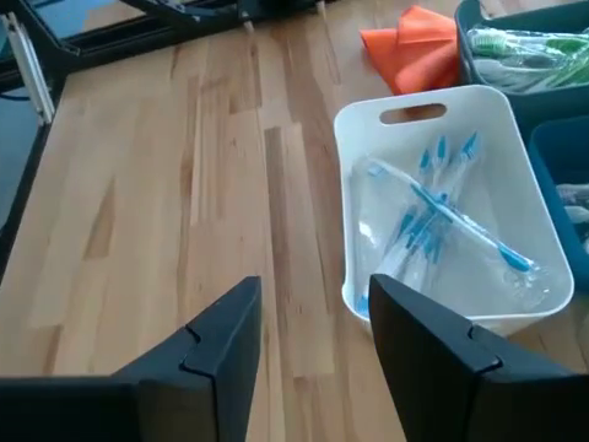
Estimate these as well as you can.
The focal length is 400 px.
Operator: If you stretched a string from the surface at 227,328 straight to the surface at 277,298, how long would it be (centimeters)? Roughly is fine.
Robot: 28
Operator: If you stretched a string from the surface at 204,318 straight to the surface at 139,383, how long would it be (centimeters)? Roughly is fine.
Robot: 4
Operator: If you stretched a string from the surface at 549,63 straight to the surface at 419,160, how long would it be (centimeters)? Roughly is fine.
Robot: 15
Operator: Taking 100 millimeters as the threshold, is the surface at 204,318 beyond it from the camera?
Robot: no
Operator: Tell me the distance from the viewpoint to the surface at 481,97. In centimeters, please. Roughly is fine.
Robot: 33
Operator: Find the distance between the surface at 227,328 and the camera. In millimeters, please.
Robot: 72
